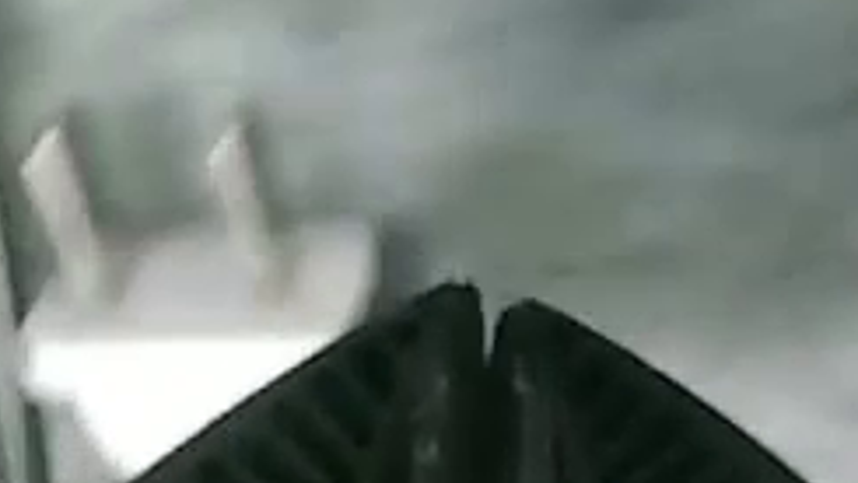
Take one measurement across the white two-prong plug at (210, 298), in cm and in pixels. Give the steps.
Actual span ≈ 3.0 cm
Edges: (35, 301), (371, 296)
Span in pixels = √((371 - 35)² + (301 - 296)²) = 336 px
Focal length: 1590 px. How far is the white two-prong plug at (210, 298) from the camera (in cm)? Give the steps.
Distance from the camera = focal length · actual span / span in pixels = 1590 · 3.0 / 336 = 14.2 cm
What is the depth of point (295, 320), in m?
0.13
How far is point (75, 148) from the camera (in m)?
0.13
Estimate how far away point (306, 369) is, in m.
0.11
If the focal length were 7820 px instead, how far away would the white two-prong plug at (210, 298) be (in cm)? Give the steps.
Distance from the camera = focal length · actual span / span in pixels = 7820 · 3.0 / 336 = 69.8 cm
